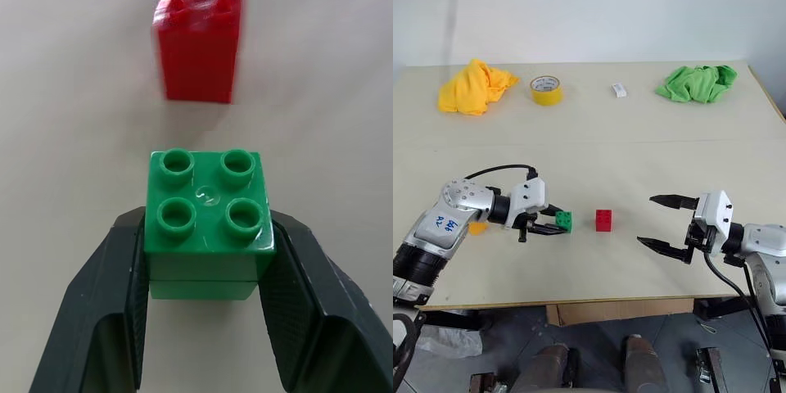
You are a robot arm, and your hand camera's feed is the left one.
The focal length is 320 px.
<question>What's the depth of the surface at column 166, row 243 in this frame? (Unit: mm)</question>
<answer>About 75mm</answer>
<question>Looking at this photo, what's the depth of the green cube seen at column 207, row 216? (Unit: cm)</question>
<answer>About 8.0cm</answer>
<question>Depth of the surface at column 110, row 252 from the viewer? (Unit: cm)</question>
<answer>About 7.0cm</answer>
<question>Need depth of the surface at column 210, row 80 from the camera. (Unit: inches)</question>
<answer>About 5.6in</answer>
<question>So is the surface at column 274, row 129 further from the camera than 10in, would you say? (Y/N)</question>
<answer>N</answer>
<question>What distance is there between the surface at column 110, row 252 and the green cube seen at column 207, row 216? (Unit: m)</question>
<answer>About 0.025m</answer>
